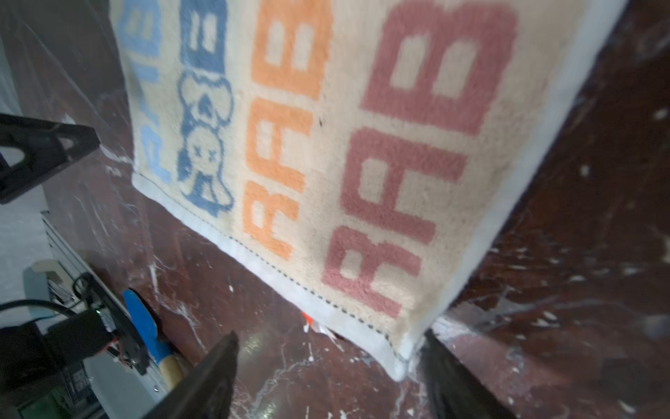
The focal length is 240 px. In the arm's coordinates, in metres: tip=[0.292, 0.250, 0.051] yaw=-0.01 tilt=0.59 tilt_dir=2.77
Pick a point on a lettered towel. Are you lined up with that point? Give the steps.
Lettered towel: pixel (345, 131)
Going straight down, the gripper lands at: (357, 301)
Offset right in the picture ≈ -0.007 m
Offset up in the picture ≈ 0.078 m
Picture right, in the arm's axes = (cos(yaw), sin(yaw)) = (cos(-0.01), sin(-0.01)) = (1.000, -0.010)
Picture up, in the arm's axes = (-sin(yaw), cos(yaw)) = (0.010, 1.000)
Move = offset right × picture right + offset up × picture up = -0.007 × (1.000, -0.010) + 0.078 × (0.010, 1.000) = (-0.006, 0.078) m
Target = tip + move = (0.292, 0.250) + (-0.006, 0.078) = (0.286, 0.328) m
Length of the move = √((-0.006)² + 0.078²) = 0.078 m
Lined up (within 0.02 m)? 0.078 ≥ 0.02, so no
